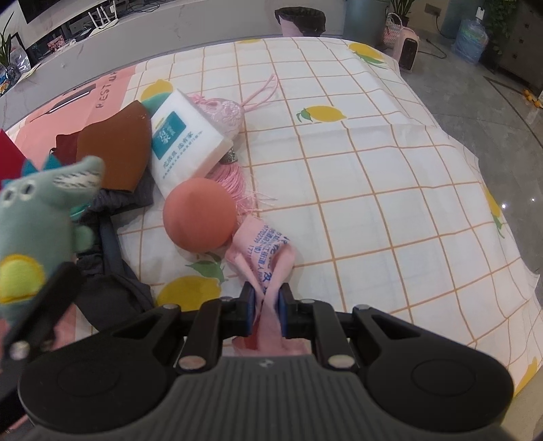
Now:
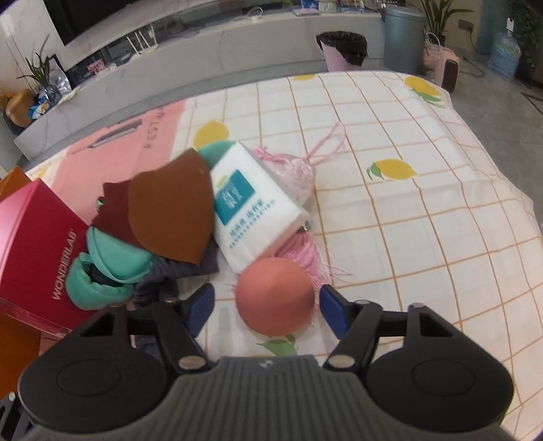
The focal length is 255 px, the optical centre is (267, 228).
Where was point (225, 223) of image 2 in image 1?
[159, 157]
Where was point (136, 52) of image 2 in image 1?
[96, 27]
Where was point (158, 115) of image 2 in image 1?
[111, 78]
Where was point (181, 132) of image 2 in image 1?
[130, 91]
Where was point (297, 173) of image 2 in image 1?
[226, 112]
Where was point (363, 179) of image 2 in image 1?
[292, 121]
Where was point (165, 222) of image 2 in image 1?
[107, 160]
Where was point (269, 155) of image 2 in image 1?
[204, 100]
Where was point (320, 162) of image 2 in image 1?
[253, 108]
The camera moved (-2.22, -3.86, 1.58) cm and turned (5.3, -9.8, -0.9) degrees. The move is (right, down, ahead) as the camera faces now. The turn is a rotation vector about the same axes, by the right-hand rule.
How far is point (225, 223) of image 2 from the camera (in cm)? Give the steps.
Same point in image 1: (159, 157)
Lens distortion: too large to triangulate
Estimated depth ≈ 20.0 cm
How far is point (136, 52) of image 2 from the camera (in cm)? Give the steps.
Same point in image 1: (96, 27)
Lens distortion: too large to triangulate
Estimated depth ≈ 121.4 cm
